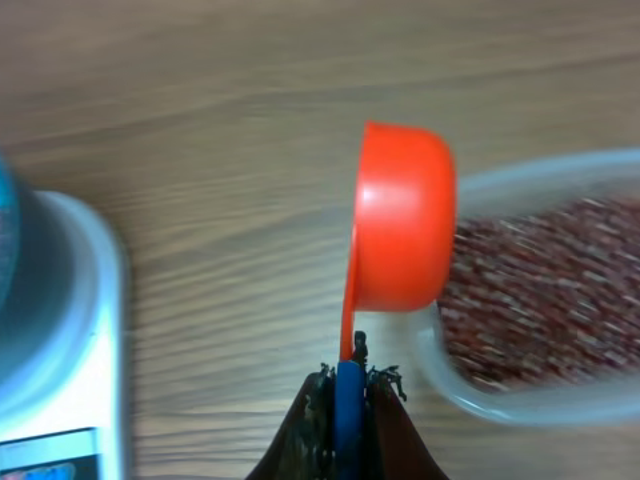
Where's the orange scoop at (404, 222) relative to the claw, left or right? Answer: right
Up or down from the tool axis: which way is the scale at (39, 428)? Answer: down
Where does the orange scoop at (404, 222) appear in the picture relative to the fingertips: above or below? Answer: above
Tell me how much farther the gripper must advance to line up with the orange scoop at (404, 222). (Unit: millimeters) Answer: 28 millimeters
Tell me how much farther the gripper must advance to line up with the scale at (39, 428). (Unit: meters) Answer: 0.108 meters
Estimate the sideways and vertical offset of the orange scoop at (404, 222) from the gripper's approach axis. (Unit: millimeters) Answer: right: 11 millimeters and up: 30 millimeters
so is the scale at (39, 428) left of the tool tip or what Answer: yes
